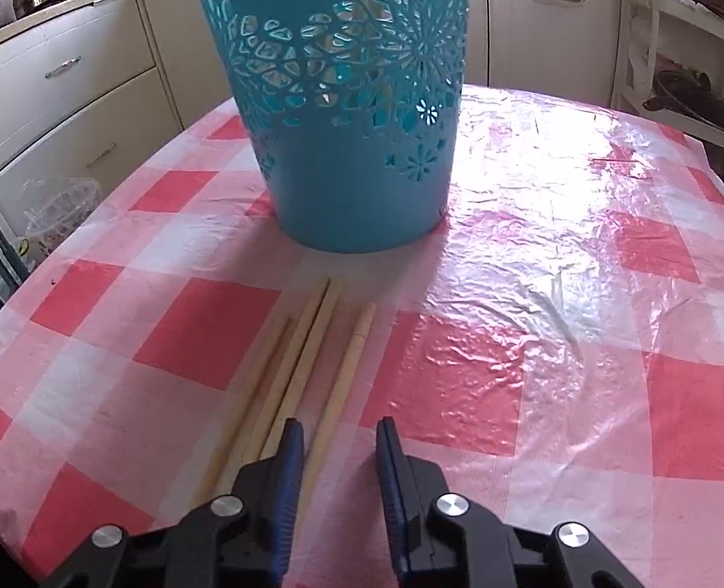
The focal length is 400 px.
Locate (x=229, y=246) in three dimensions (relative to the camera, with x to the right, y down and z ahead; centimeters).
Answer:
(-7.3, -2.7, 21.1)

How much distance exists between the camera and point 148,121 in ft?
3.858

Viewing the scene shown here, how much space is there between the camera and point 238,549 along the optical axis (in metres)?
0.063

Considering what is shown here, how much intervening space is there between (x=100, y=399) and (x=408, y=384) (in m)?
0.133

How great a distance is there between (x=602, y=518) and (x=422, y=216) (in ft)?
0.502

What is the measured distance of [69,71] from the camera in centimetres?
79.5

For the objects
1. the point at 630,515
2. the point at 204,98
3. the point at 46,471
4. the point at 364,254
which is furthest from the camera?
the point at 204,98

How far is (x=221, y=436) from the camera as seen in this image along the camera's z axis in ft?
0.425

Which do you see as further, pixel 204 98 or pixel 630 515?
pixel 204 98

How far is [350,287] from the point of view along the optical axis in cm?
18.1

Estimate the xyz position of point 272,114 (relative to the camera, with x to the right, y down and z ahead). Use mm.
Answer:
(-36, -74, 148)

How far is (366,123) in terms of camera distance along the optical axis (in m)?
0.144

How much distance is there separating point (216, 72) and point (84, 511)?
1407mm

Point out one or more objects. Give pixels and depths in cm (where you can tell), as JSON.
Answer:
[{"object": "chopsticks", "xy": [303, 354], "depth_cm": 15.4}, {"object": "basket", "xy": [343, 91], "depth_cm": 13.3}, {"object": "white shelf rack", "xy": [690, 66]}]

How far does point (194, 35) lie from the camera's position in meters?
1.046

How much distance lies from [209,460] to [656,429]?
0.166m

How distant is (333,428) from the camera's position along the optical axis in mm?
130
